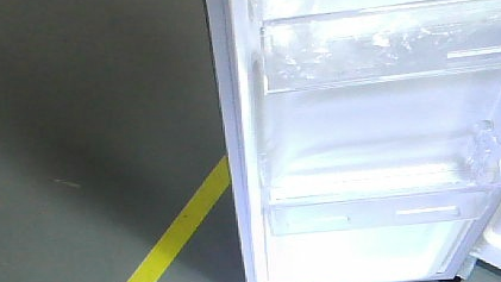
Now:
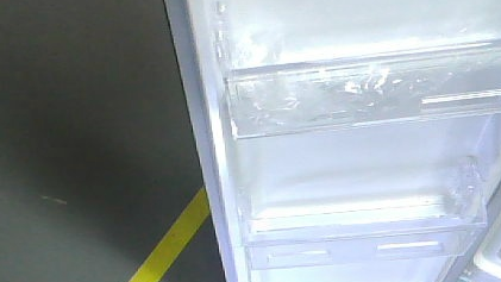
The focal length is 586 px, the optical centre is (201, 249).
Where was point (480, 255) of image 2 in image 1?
[490, 228]
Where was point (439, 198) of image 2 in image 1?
[456, 165]
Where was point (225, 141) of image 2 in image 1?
[251, 103]
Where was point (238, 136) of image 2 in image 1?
[268, 91]
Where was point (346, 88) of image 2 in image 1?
[375, 41]
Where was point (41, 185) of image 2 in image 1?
[54, 168]
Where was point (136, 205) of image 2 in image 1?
[149, 187]
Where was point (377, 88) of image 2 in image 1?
[405, 42]
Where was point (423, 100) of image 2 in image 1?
[447, 54]
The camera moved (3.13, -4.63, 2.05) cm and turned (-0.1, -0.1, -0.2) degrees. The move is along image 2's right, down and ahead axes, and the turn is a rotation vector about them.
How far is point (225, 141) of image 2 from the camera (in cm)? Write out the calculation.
Same point in image 1: (251, 103)
Lens distortion: small
With the camera's turn undone = (251, 103) rotated by (0.1, 0.1, 0.2) degrees = (253, 102)
Parallax in y = 102 − 141 = -39 px
Pixels from centre = 102 − 249 = -147 px
Depth = (focal length × move down − pixels from centre × move ahead) / parallax = (586 × (-4.63) − (-147) × 2.05) / (-39) = (-2713.18 − (-301.35)) / (-39) = -2411.83 / (-39) = 61.8 cm
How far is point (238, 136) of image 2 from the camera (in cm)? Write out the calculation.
Same point in image 1: (268, 91)
Lens distortion: small
With the camera's turn undone = (268, 91) rotated by (0.1, 0.1, 0.2) degrees = (270, 90)
Parallax in y = 90 − 136 = -46 px
Pixels from centre = 90 − 249 = -159 px
Depth = (focal length × move down − pixels from centre × move ahead) / parallax = (586 × (-4.63) − (-159) × 2.05) / (-46) = (-2713.18 − (-325.95)) / (-46) = -2387.23 / (-46) = 51.9 cm
